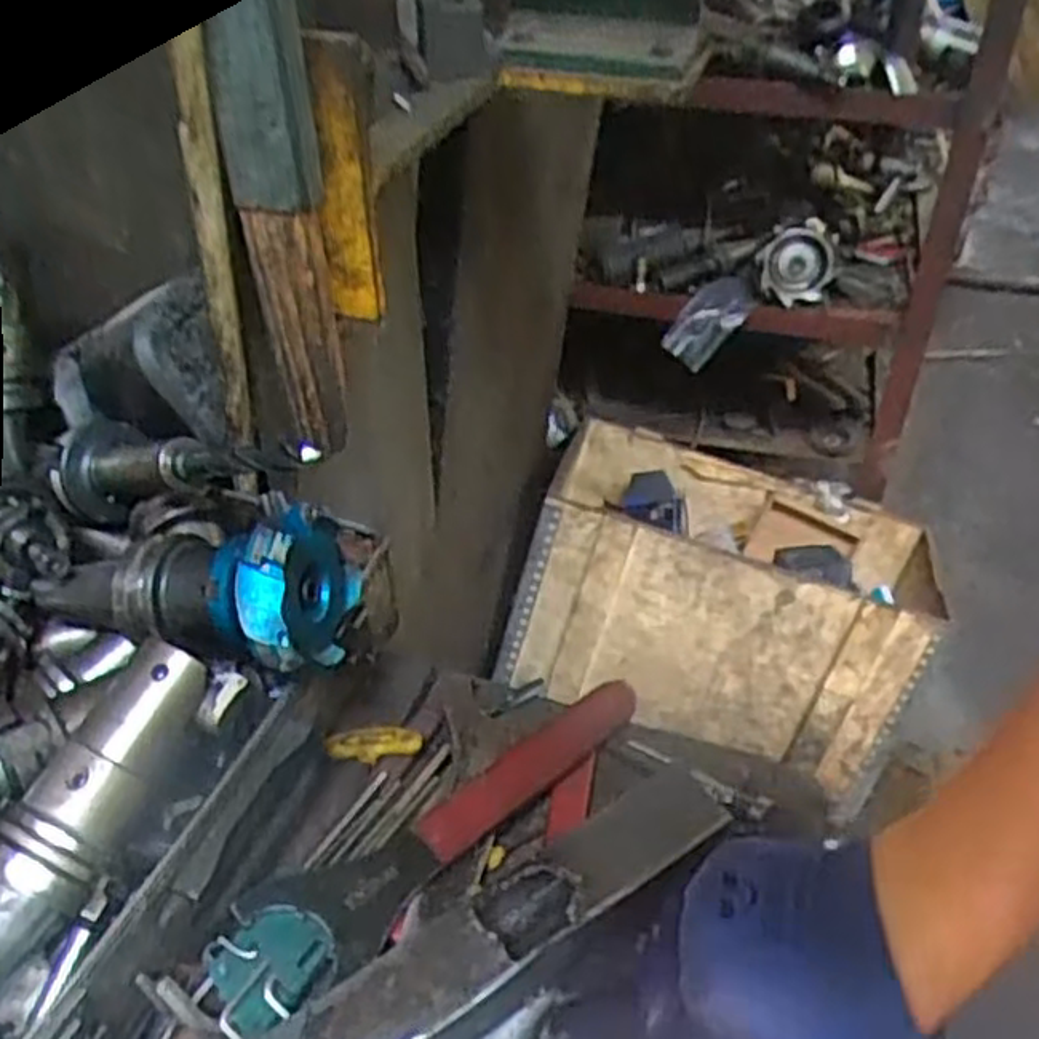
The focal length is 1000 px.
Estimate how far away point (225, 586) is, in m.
0.483
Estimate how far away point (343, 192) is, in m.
0.478
